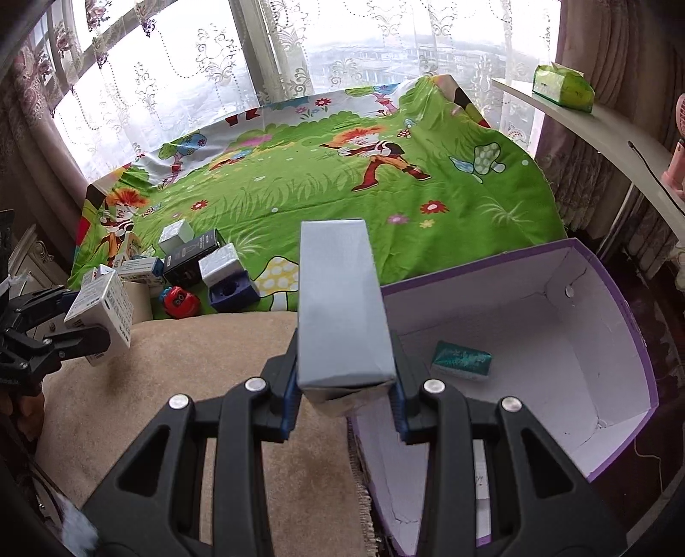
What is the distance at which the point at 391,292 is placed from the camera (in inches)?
9.58

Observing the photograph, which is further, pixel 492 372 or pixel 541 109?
pixel 541 109

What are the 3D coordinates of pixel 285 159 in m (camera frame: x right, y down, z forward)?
(-0.120, -0.209, 0.477)

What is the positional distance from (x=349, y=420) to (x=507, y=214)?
0.931ft

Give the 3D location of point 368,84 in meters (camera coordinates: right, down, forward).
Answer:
(0.064, -0.519, 0.619)

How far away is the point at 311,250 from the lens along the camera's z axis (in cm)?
12.0

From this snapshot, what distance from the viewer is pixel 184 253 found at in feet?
0.90

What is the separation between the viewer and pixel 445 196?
0.32m

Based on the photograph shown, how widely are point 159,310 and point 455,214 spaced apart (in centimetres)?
39.2

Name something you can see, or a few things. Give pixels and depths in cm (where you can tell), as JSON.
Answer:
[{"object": "long grey box", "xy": [338, 304], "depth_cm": 10.1}, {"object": "purple-edged cardboard box", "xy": [617, 339]}, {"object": "white shelf", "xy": [621, 137]}, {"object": "green cartoon sheet", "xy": [343, 189], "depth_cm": 36.8}]

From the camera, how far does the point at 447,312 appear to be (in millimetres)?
296

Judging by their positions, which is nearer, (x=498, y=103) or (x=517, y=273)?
(x=517, y=273)

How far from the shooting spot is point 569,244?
23.3 centimetres

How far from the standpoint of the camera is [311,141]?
1.716 feet

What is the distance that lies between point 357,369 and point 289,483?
0.280ft

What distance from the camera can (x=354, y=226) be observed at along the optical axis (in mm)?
131

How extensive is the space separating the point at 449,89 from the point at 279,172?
355 mm

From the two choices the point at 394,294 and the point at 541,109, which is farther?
the point at 541,109
